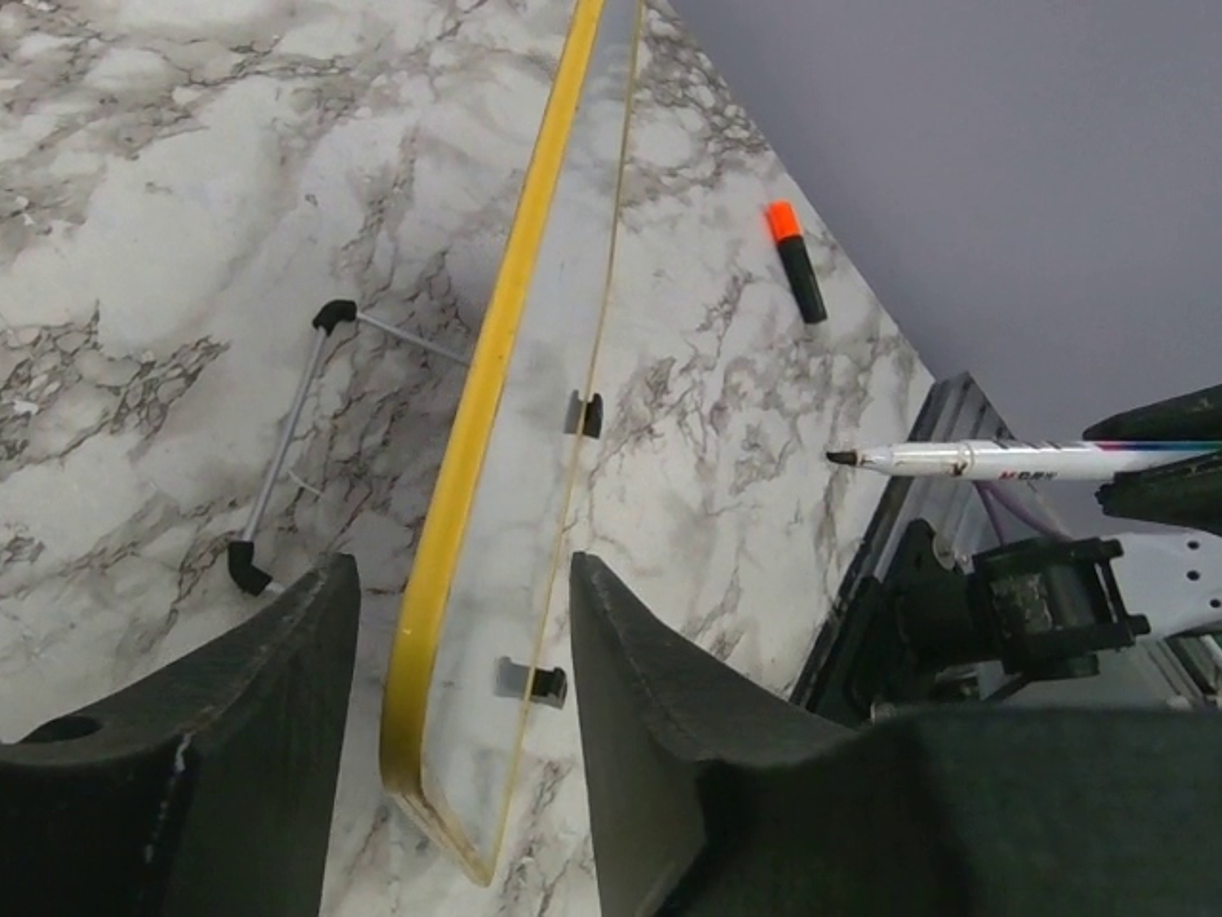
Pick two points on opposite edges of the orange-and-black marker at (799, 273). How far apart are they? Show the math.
Real size ≈ 11.1 cm
Endpoints: (775, 200), (816, 323)
Size in pixels = sqrt((816 - 775)^2 + (323 - 200)^2) = 130 px
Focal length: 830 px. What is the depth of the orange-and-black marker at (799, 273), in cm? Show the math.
Depth = focal length * real size / size in pixels = 830 * 11.1 / 130 = 70.9 cm
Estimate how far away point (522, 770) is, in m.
0.404
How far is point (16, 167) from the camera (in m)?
0.357
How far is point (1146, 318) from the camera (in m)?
0.685
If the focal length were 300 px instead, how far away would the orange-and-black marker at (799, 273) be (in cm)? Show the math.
Depth = focal length * real size / size in pixels = 300 * 11.1 / 130 = 25.6 cm
